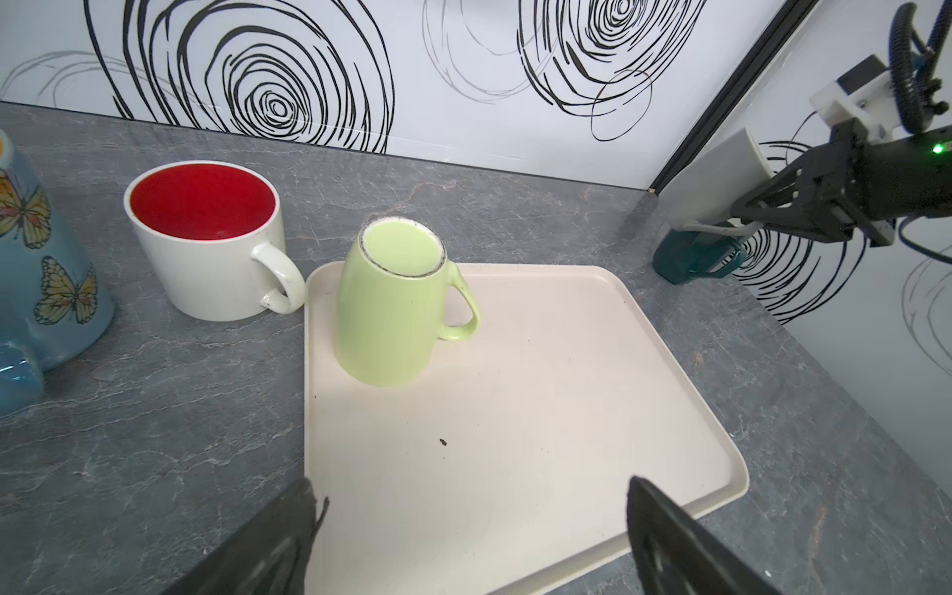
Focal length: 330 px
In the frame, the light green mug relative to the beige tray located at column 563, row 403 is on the left.
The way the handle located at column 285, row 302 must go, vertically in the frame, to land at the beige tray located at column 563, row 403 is down.
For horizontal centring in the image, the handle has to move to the right.
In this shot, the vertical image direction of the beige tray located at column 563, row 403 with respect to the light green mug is down.
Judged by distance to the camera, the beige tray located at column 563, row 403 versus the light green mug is farther.
